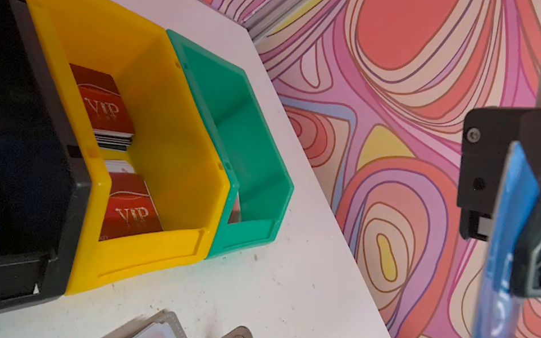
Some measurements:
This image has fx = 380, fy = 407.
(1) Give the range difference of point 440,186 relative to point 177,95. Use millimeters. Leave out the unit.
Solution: 354
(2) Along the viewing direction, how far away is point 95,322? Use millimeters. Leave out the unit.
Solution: 258
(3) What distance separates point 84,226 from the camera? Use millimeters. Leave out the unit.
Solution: 215
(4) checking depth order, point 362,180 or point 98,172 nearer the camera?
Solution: point 98,172
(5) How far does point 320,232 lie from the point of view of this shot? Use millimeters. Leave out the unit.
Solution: 631
